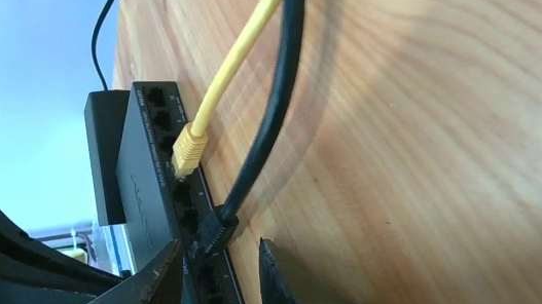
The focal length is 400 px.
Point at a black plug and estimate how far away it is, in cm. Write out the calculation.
Position in the image: (214, 235)
Opposite edges: (198, 226), (227, 243)
Apparent span = √((227 - 198)² + (243 - 226)²) = 34 px
Actual span ≈ 1.5 cm
Distance = focal length · actual span / apparent span = 400 · 1.5 / 34 = 17.6 cm
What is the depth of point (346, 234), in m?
0.113
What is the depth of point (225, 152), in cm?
18.0
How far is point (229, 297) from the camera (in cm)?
17.2
